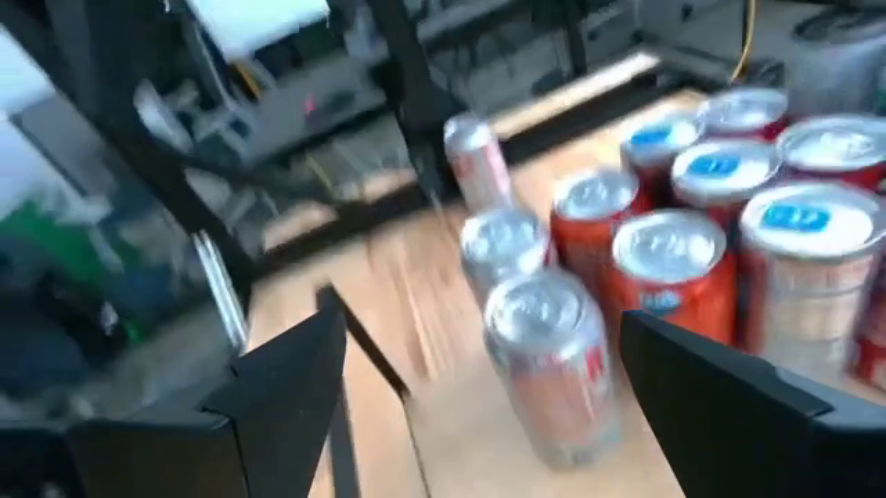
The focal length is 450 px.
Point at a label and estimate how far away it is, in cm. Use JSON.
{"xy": [800, 219], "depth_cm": 20.6}
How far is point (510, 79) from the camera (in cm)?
334.4
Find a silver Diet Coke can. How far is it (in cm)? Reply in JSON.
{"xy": [475, 157], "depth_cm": 55.6}
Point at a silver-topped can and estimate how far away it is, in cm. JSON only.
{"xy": [546, 339], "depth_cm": 22.2}
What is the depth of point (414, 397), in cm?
37.1
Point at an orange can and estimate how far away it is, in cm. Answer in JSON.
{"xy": [672, 281], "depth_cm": 21.8}
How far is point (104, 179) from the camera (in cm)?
276.3
